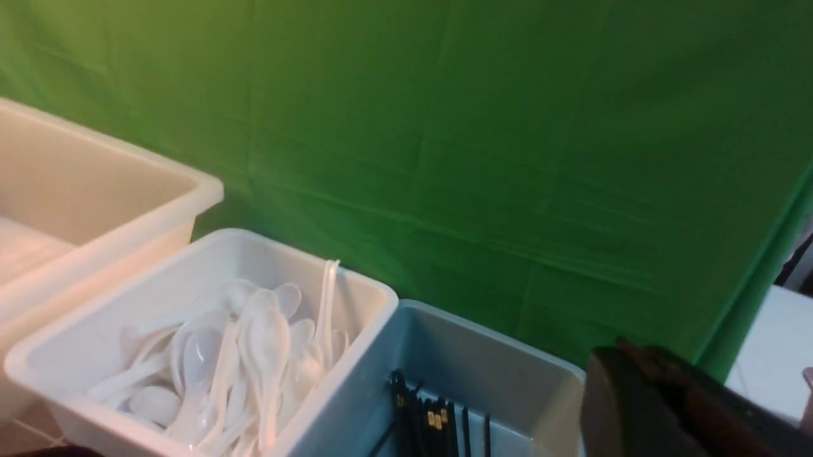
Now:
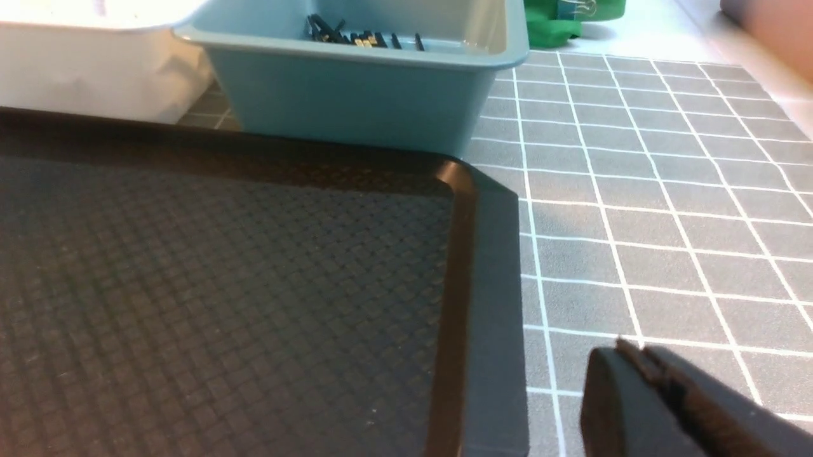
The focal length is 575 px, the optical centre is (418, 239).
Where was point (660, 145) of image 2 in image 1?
out of view
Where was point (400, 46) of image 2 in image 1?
[468, 428]
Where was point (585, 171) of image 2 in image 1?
out of view
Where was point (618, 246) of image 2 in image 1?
out of view
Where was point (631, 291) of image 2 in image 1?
out of view
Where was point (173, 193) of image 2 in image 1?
out of view
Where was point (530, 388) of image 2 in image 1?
out of view
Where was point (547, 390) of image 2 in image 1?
out of view
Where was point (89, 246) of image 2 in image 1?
out of view
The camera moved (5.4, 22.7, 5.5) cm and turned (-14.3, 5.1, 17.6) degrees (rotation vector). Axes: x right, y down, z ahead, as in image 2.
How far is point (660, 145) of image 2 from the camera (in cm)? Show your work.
In image 1: out of view, so can't triangulate
Depth ~ 48.9 cm
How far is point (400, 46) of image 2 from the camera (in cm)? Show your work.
In image 1: (468, 428)
Lens distortion: small
Without the rotation = (468, 428) rotated by (14.3, -5.1, -17.6) degrees = (447, 265)
Disparity in y = 265 - 46 = 219 px
Pixels from centre = 265 - 239 = 26 px
Depth = (focal length * move down - pixels from centre * move ahead) / disparity = (575 * 22.7 - 26 * 5.5) / 219 = (13052.5 - 143) / 219 = 12909.5 / 219 = 58.9 cm
